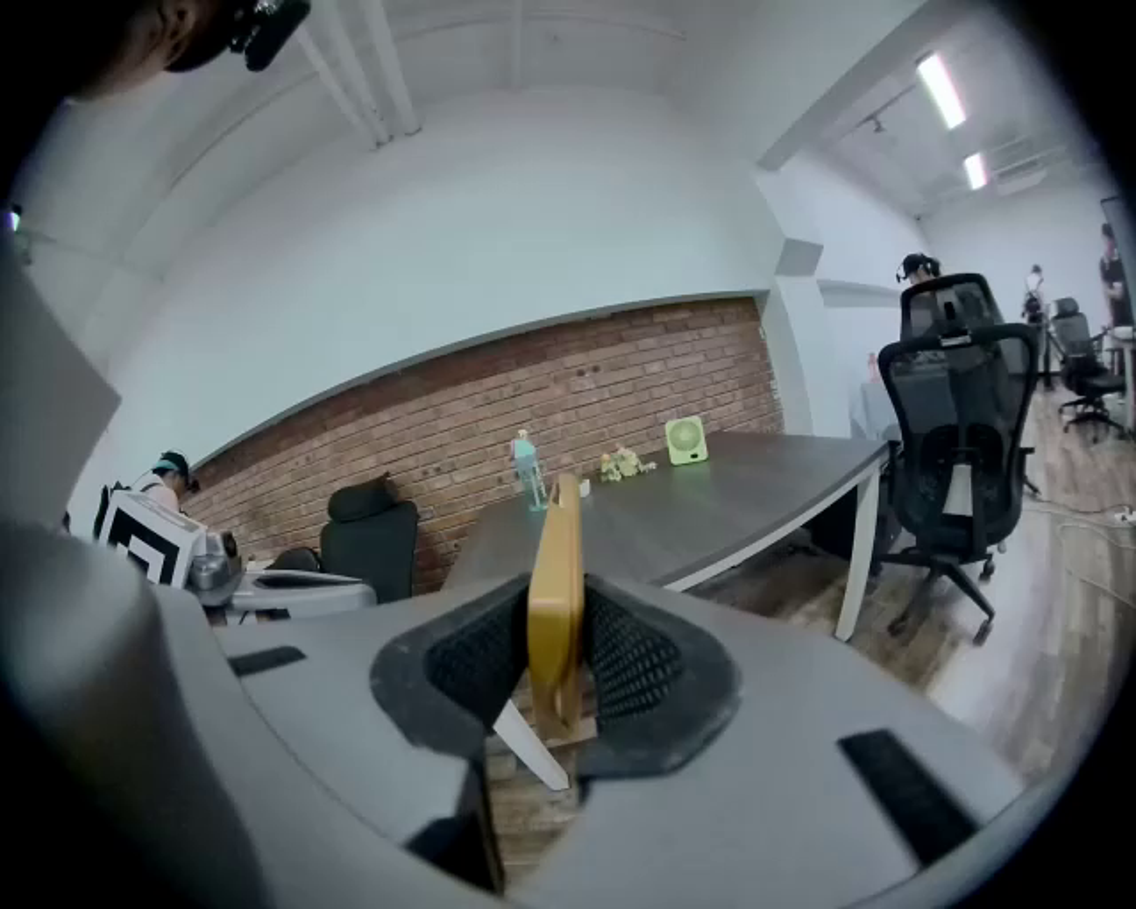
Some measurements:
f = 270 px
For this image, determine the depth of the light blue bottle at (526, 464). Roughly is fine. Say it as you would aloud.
eighty-seven centimetres
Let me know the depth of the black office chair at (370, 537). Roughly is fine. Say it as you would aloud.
ninety centimetres
